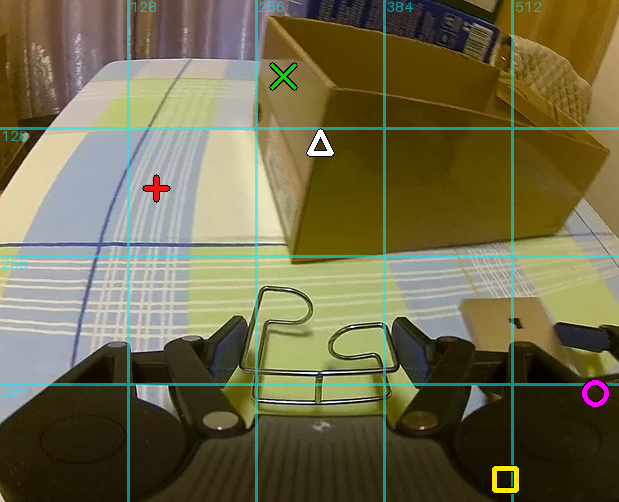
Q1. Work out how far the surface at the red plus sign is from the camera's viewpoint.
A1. 27.0 centimetres

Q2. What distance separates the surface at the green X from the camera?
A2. 23.2 centimetres

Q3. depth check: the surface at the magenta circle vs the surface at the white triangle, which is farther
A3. the surface at the white triangle

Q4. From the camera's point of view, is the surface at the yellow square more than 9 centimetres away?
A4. no

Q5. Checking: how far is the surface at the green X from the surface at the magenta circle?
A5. 25.8 centimetres

